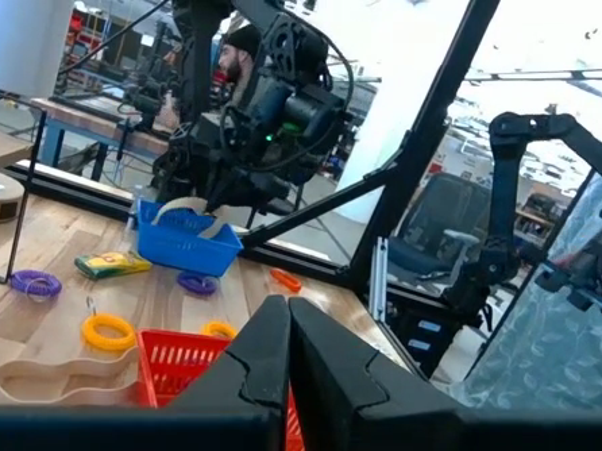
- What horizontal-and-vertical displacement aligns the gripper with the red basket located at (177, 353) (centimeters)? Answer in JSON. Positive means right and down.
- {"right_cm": -6.7, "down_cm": 15.3}
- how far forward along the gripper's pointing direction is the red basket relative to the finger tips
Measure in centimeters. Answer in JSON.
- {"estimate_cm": 21.6}
